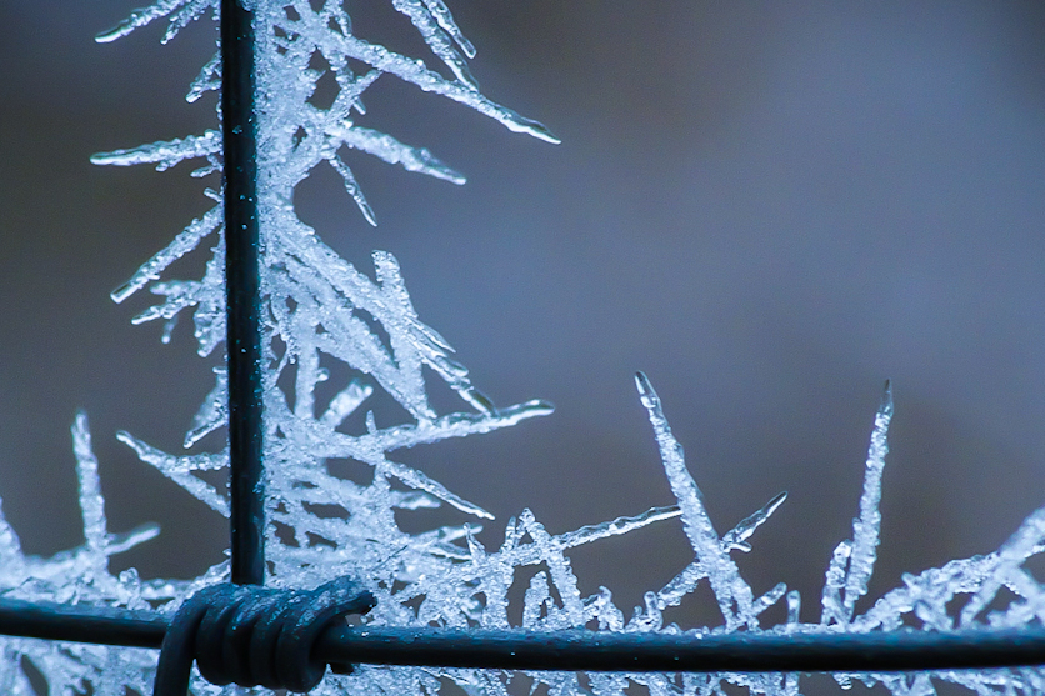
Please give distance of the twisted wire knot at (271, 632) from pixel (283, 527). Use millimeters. approx. 16 mm
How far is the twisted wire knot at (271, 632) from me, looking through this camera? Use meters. approx. 0.135 m
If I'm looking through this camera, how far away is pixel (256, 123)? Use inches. approx. 5.5 in
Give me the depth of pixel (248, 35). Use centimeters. approx. 13.8 cm
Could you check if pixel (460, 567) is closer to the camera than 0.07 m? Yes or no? no
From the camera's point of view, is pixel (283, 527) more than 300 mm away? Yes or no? no
